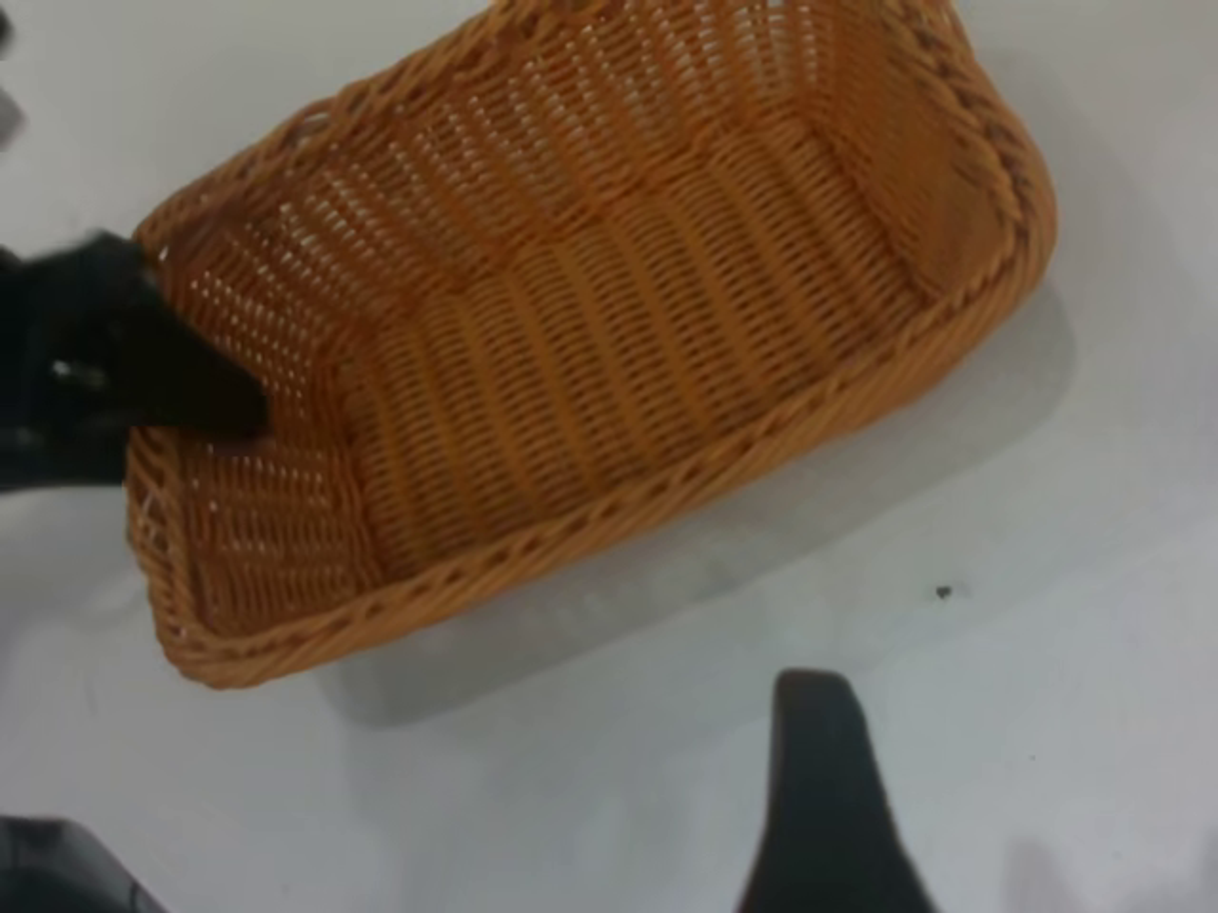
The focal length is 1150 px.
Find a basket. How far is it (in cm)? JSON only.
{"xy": [609, 322], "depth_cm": 42.5}
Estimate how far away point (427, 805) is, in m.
0.400
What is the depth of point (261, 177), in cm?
38.8
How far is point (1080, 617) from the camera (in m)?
0.348
